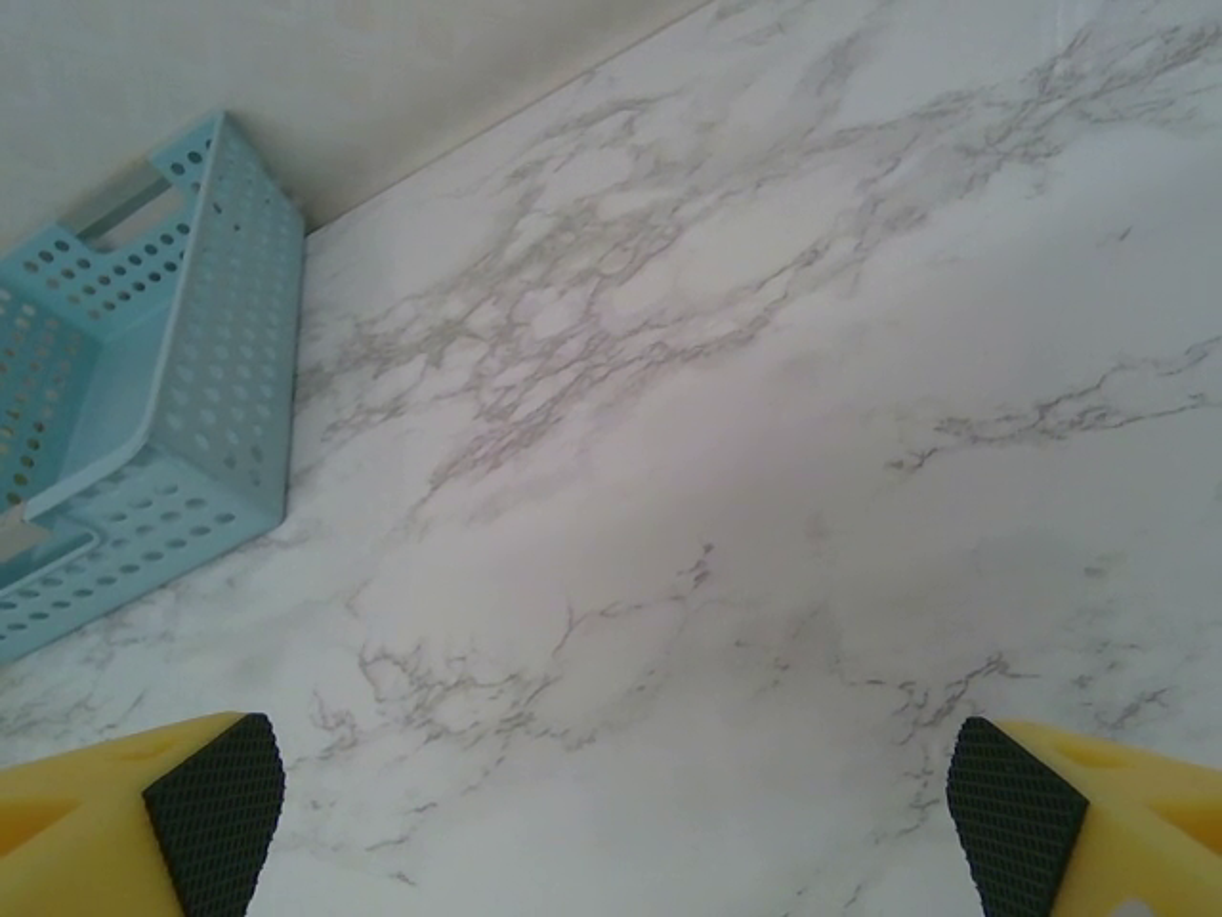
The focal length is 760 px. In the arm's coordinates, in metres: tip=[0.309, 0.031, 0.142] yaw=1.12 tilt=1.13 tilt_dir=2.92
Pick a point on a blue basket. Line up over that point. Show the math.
Blue basket: at (172, 381)
Where the gripper would land: (837, 882)
Error right in the image ≈ -0.231 m
Error up in the image ≈ 0.188 m
Image right, in the arm's axes = (cos(yaw), sin(yaw)) = (cos(1.12), sin(1.12)) = (0.436, 0.900)
Image up, in the arm's axes = (-sin(yaw), cos(yaw)) = (-0.900, 0.436)
Move = error right × image right + error up × image up = -0.231 × (0.436, 0.900) + 0.188 × (-0.900, 0.436) = (-0.270, -0.126) m
Target = tip + move = (0.309, 0.031) + (-0.270, -0.126) = (0.039, -0.095) m
Length of the move = √((-0.270)² + (-0.126)²) = 0.298 m
Lined up before moving (within 0.02 m)? 0.298 ≥ 0.02, so no
